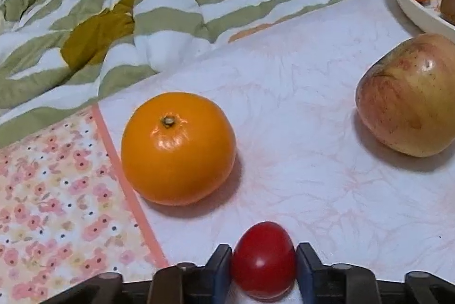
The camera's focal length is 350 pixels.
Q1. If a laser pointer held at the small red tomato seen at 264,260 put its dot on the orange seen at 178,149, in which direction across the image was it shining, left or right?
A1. left

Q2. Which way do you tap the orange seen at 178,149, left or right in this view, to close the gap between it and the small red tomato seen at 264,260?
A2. right

